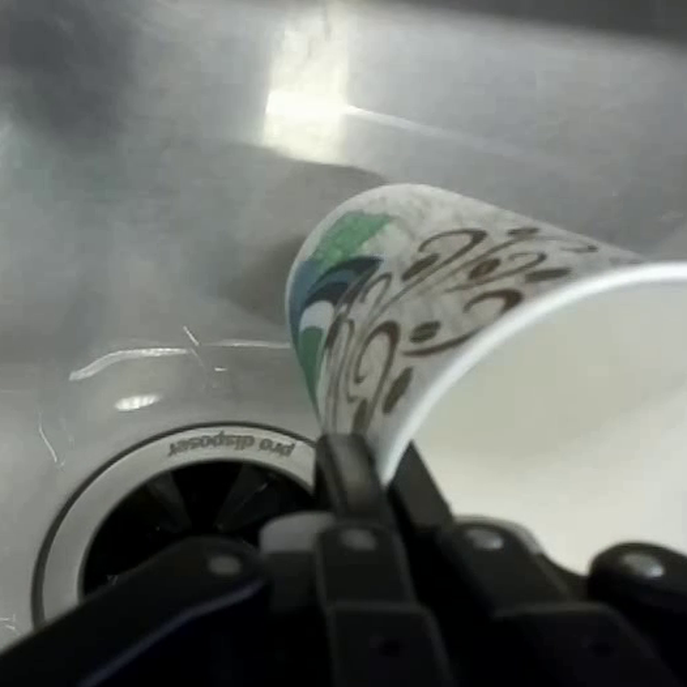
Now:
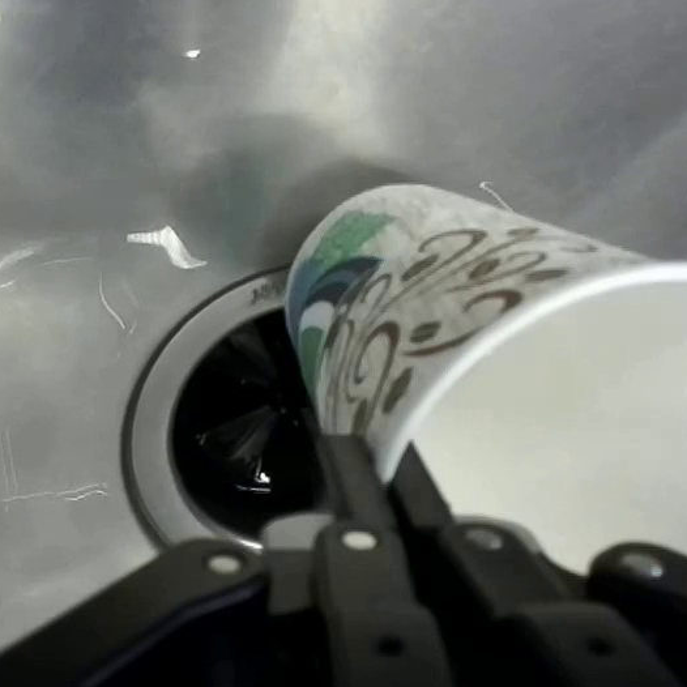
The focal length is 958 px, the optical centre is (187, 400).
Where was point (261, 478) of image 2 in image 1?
hidden
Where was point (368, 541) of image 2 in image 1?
on the gripper
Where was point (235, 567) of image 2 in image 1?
on the gripper
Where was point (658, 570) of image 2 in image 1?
on the gripper
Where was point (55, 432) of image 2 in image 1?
out of view
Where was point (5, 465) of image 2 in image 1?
out of view
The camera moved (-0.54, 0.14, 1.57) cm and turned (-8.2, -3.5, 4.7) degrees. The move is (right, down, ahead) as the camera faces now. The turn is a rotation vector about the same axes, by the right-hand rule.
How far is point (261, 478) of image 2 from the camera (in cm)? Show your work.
Match in image 1: hidden, so can't triangulate
Depth ≈ 30.1 cm
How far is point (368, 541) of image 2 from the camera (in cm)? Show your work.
Match in image 1: it moves with the camera, so can't triangulate
Depth ≈ 12.7 cm
